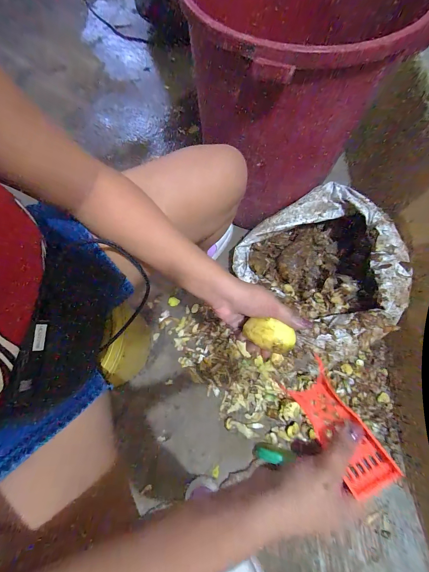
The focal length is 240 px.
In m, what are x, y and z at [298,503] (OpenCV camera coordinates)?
(0.068, 0.176, 0.196)

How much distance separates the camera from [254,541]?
0.19 meters

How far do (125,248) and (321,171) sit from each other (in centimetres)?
57.7

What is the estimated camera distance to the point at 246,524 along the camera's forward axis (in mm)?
198

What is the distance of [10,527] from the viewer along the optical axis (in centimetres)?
22.6

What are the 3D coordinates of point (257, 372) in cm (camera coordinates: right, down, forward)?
(12.0, 24.1, 67.7)

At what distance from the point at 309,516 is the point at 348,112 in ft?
2.10

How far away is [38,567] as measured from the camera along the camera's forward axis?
0.20 meters

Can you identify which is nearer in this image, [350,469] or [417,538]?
[350,469]

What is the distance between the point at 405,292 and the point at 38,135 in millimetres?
732

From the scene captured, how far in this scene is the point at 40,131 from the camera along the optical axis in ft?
0.77

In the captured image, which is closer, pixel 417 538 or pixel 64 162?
pixel 64 162

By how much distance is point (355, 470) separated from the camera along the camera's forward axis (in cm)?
21.7

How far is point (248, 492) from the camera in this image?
0.22m

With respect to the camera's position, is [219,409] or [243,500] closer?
[243,500]

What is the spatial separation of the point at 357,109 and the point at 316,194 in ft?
0.63

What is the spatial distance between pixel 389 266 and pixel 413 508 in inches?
22.66

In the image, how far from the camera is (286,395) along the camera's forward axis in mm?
660

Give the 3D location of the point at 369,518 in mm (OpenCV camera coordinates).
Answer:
(366, 547, 571)

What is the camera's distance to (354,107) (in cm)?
47.9

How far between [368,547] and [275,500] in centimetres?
60.9
